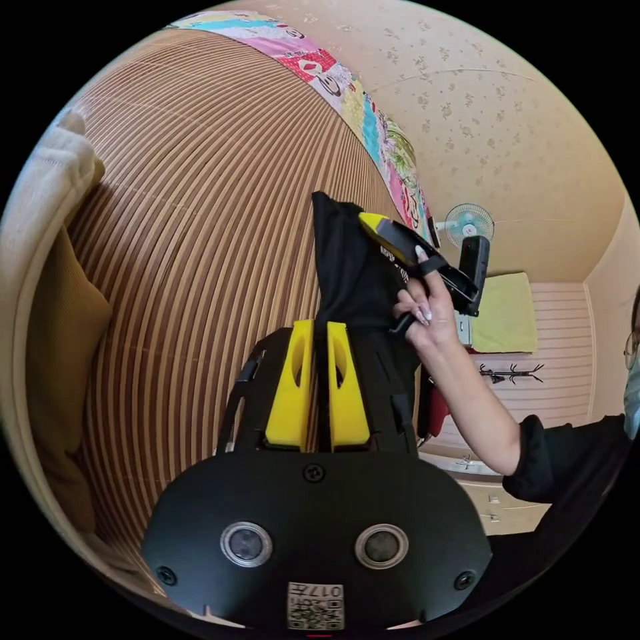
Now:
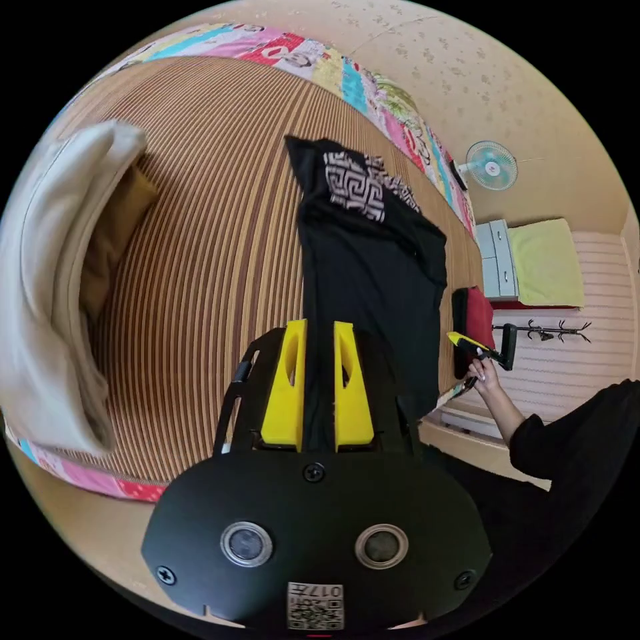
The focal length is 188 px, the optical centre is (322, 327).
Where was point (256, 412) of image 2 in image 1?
on the gripper
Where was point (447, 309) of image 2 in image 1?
[418, 380]
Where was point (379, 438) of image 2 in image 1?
on the gripper
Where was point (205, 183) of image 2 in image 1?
[200, 295]
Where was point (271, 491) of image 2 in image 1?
on the gripper
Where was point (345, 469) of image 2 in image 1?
on the gripper
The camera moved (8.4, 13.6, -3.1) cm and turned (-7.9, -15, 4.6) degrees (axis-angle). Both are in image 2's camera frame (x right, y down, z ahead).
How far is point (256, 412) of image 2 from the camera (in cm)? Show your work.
Match in image 1: it moves with the camera, so can't triangulate
Estimated depth ~ 6.8 cm
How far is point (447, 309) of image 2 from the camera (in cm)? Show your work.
Match in image 1: (418, 380)
Lens distortion: too large to triangulate
Estimated depth ~ 54.4 cm
